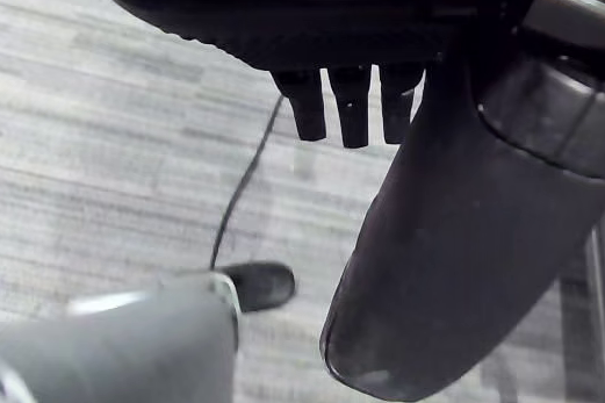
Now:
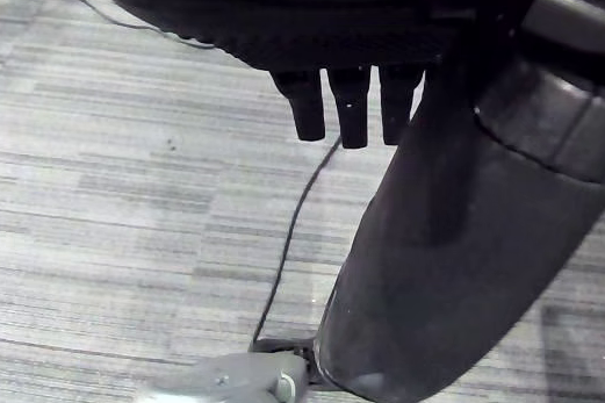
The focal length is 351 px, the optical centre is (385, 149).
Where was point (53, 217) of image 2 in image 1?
[47, 57]
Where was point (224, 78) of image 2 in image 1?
out of view
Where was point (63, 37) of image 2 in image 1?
out of view
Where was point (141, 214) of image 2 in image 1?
[134, 69]
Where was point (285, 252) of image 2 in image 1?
[270, 125]
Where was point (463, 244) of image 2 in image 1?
on the gripper
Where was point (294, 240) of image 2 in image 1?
[280, 117]
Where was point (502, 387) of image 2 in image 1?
hidden
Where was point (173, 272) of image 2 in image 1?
[162, 123]
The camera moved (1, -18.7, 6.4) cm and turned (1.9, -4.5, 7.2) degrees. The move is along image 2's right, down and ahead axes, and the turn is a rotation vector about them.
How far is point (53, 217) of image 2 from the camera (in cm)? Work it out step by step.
Same point in image 1: (47, 57)
Lens distortion: small
With the camera's turn undone = (47, 57) rotated by (-1.9, 4.5, -7.2) degrees = (91, 113)
Parallax in y = 113 - 217 = -104 px
Pixels from centre = 113 - 149 = -36 px
Depth = (focal length × move down - pixels from centre × move ahead) / parallax = (351 × (-18.7) - (-36) × 6.4) / (-104) = (-6563.7 - (-230.4)) / (-104) = -6333.3 / (-104) = 60.9 cm
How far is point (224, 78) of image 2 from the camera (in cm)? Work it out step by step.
Same point in image 1: out of view, so can't triangulate
Depth by eye ≈ 76.0 cm
